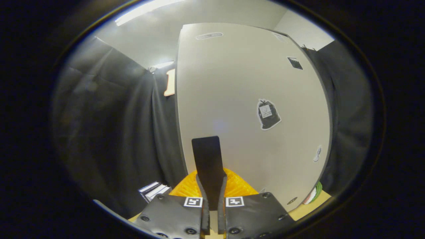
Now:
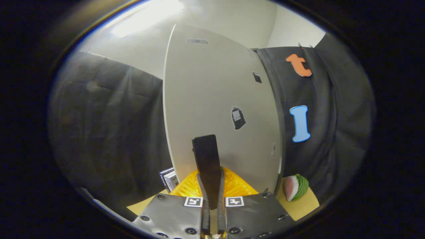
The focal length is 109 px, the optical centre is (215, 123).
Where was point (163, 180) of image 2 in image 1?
[146, 199]
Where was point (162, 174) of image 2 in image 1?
[143, 193]
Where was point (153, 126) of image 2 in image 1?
[128, 125]
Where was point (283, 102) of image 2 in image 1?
hidden
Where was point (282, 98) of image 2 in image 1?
hidden
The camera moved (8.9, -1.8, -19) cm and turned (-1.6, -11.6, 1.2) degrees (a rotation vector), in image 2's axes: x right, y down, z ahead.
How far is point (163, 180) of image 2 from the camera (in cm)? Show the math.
In image 1: (146, 199)
Lens distortion: too large to triangulate
Depth by eye ≈ 57.7 cm
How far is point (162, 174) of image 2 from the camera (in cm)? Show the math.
In image 1: (143, 193)
Lens distortion: too large to triangulate
Depth by eye ≈ 56.7 cm
